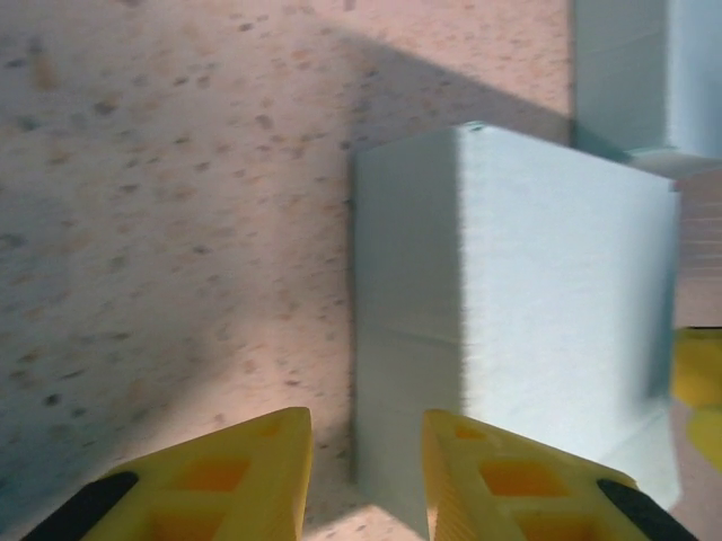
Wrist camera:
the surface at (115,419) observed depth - 9.1cm
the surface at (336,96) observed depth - 12.4cm
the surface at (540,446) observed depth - 7.2cm
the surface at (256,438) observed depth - 7.5cm
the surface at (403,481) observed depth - 11.7cm
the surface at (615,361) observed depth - 15.5cm
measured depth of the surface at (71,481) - 8.6cm
